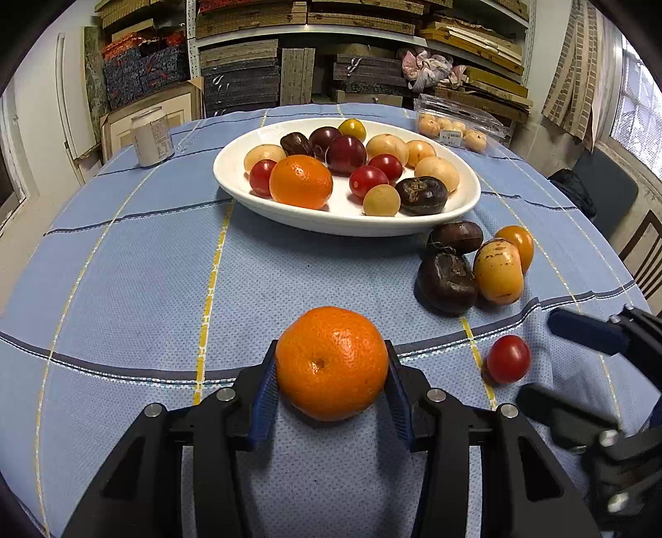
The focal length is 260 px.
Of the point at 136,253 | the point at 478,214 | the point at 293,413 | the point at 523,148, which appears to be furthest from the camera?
the point at 523,148

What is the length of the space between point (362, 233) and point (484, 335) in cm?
10.3

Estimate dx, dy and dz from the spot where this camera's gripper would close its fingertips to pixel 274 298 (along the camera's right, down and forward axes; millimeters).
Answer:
(-35, -25, 20)

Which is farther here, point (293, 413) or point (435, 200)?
point (435, 200)

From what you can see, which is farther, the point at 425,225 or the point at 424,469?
the point at 425,225

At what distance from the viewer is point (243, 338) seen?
0.13 meters

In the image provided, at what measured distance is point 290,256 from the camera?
0.568ft

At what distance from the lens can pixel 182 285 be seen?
0.15 meters

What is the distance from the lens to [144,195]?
23.4cm

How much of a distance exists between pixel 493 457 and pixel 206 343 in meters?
0.14

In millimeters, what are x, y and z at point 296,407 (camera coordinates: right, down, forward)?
(-14, 49, 90)

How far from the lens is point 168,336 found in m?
0.13

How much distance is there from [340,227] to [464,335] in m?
0.10

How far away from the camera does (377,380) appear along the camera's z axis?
8.9cm

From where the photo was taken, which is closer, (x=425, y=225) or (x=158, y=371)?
(x=158, y=371)

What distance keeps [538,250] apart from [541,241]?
0.03 metres

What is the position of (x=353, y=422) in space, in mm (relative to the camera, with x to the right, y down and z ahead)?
(10, 66, 107)

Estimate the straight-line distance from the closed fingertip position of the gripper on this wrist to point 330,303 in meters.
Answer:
0.03

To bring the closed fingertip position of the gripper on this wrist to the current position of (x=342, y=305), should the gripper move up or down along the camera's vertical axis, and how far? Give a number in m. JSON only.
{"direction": "up", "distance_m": 0.021}

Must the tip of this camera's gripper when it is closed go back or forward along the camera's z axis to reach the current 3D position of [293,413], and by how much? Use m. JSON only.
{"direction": "back", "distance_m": 0.022}

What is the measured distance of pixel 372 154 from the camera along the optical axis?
0.24 metres

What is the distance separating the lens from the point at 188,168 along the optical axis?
0.27 metres

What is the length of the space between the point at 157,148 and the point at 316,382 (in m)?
0.40

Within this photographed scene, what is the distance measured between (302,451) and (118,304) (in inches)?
6.33

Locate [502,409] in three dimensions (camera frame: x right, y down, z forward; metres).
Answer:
(0.057, 0.043, 0.063)

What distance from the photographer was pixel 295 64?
899 mm

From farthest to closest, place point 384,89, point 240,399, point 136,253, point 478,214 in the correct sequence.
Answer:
1. point 384,89
2. point 478,214
3. point 136,253
4. point 240,399
